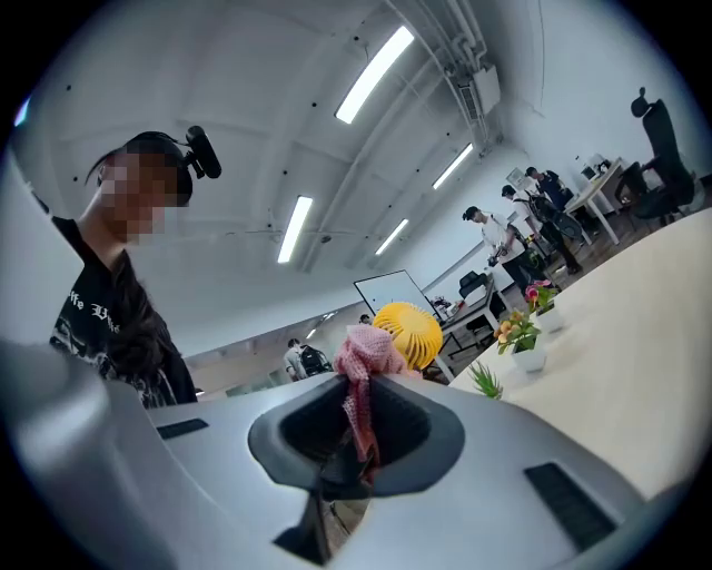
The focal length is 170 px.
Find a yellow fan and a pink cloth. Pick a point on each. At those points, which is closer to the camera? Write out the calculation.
Yellow fan: at (416, 333), depth ≈ 14.5 cm
Pink cloth: at (367, 351), depth ≈ 10.1 cm
Compare the depths: 10.1 < 14.5
Closer to the camera: pink cloth
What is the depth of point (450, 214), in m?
4.166
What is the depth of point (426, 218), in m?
4.628
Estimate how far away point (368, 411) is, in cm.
9.2
